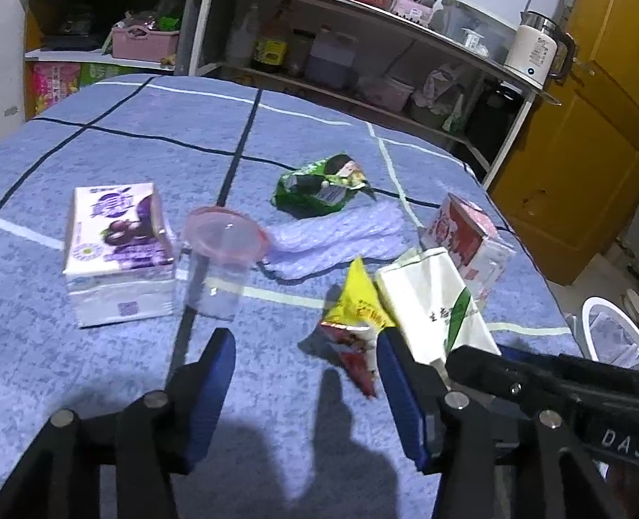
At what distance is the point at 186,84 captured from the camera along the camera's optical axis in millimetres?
399

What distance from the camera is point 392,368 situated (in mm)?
101

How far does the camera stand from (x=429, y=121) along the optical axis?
1.141 metres

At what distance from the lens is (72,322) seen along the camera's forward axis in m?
0.128

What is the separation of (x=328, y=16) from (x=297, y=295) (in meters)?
1.189

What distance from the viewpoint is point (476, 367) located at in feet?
0.450

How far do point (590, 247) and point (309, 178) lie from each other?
1738 mm

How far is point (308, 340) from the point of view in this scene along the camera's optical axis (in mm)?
172

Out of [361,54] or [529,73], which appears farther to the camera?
[361,54]

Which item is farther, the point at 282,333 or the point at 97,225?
the point at 282,333

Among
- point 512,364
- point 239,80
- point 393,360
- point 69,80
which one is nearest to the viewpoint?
point 393,360

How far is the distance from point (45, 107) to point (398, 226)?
1.361 m

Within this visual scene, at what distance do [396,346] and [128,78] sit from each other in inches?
19.52

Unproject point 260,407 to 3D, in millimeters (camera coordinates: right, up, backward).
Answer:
(-26, -66, -137)

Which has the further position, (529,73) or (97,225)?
(529,73)

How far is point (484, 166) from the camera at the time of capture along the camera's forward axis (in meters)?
1.025

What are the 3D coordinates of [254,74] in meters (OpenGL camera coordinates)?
(-0.237, 0.692, -1.101)

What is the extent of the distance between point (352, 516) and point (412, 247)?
0.671 ft

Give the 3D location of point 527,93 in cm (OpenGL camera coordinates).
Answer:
(65.3, 50.5, -79.4)

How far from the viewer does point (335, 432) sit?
0.138 meters

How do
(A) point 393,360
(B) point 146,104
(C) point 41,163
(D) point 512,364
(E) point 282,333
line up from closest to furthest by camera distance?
(A) point 393,360, (D) point 512,364, (E) point 282,333, (C) point 41,163, (B) point 146,104

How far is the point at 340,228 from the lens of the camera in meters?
0.204

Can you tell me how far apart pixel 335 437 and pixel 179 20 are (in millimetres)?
1028
